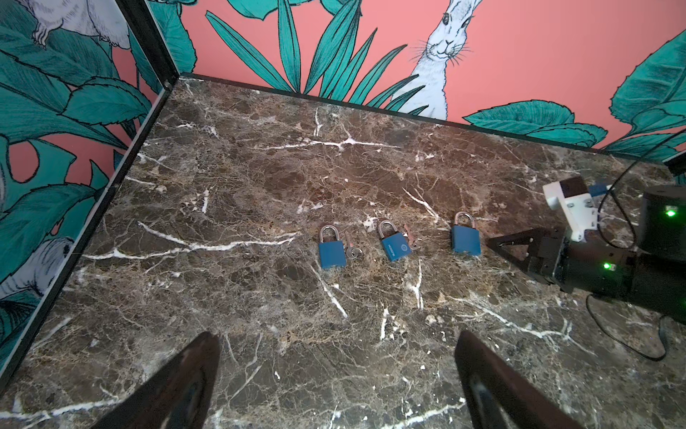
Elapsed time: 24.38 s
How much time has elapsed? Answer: 24.38 seconds
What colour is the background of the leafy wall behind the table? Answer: The background of the wall is a coral pink.
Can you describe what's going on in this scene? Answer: Three padlocks sit in a loose row on a dark, veined stone-look surface, with a black robotic gripper reaching in from the right. Behind them is a wall decorated with big leaves and drawn animals, and two dark, blurry gripper fingers show at the bottom edge.
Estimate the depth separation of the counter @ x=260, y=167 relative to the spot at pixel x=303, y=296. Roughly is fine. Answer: about 79 millimetres
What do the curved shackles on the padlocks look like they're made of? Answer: The shackles look like they're made of shiny metal.
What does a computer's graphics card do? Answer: A graphics card processes and produces the images shown on a computer's screen.
